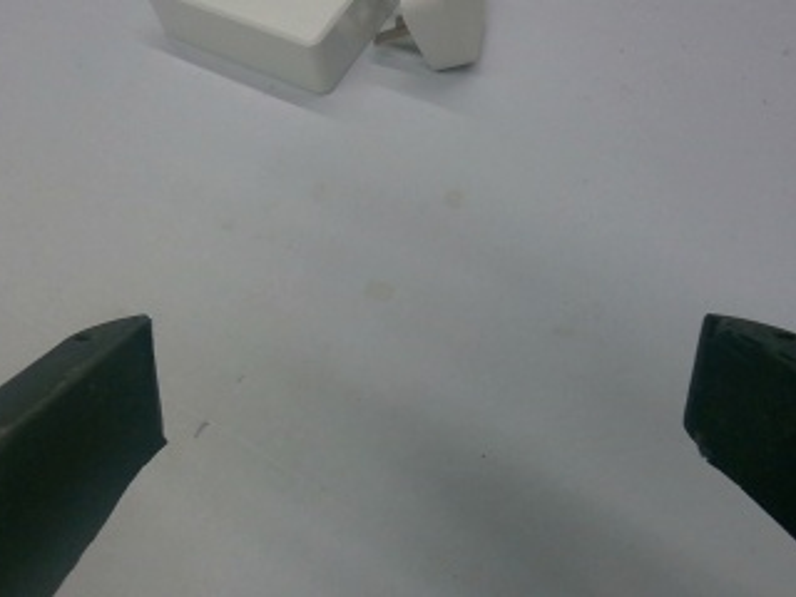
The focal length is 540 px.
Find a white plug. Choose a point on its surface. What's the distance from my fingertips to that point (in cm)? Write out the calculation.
Where the fingertips would meet: at (412, 329), depth: about 11.2 cm
White plug: at (439, 26), depth: about 18.6 cm
Ahead = object depth - fingertip depth = 18.6 - 11.2 = 7.4 cm
Right of the fingertips: about 1.5 cm
Down from the fingertips: about -10.0 cm
Total distance = sqrt(ahead^2 + right^2 + down^2) = sqrt(7.4^2 + 1.5^2 + (-10.0)^2) = 12.5 cm
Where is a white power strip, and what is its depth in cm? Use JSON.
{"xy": [299, 41], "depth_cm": 19.2}
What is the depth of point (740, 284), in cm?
16.5
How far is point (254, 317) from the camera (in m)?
0.178
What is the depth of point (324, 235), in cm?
18.7
